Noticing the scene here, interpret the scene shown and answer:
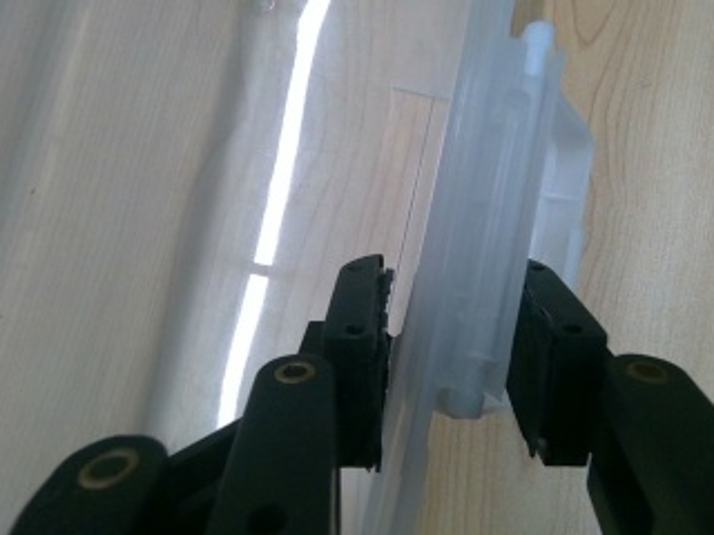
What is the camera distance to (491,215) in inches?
2.83

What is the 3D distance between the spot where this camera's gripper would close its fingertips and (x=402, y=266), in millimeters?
57

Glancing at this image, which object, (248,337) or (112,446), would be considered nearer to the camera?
(112,446)

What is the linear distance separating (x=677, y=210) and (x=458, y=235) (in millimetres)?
137

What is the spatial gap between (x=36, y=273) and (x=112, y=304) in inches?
1.13

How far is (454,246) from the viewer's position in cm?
7.3

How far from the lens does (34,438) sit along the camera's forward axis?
0.554 feet

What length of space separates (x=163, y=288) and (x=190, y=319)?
0.047 feet

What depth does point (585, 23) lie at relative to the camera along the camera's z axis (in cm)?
17.2

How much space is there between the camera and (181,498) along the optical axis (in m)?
0.064

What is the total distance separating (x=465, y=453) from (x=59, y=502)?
134mm

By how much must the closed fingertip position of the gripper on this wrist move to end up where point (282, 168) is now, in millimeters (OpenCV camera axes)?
(-44, -41, 61)

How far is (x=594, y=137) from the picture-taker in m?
0.169

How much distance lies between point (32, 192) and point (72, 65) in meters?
0.048

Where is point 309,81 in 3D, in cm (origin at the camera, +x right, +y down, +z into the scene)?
(-1.7, -6.7, 17.5)

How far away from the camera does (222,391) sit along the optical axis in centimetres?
16.7

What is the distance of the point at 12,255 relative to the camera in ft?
0.571

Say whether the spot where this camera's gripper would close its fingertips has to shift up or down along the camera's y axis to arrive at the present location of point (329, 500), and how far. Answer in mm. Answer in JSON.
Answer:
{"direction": "down", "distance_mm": 18}

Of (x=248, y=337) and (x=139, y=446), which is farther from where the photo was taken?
(x=248, y=337)

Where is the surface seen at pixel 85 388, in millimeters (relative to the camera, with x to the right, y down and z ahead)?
(-92, 41, 169)

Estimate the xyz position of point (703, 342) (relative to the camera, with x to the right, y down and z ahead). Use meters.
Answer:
(0.122, 0.026, 0.162)

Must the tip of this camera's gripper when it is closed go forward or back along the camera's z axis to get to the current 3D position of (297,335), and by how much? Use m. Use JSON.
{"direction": "forward", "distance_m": 0.056}

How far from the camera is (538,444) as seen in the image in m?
0.077

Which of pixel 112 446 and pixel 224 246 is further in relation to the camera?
pixel 224 246
